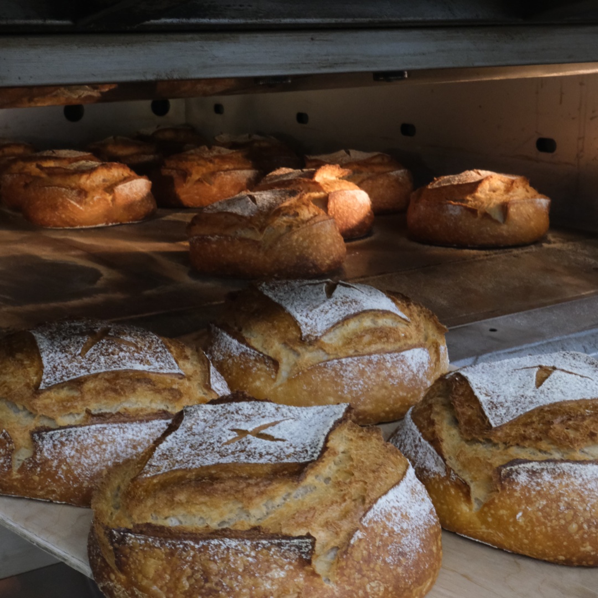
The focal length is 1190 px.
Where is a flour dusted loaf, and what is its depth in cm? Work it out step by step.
Location: (328, 346)
Edges: (210, 333), (447, 359)
Size in the image = √((447 - 210)² + (359 - 333)²) = 238 px
Actual size ≈ 24.0 cm
Distance from the camera = focal length × actual size / size in the image = 1190 × 24.0 / 238 = 120.0 cm
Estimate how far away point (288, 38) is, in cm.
92.1
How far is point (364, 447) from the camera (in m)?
0.964
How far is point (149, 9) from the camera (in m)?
0.860
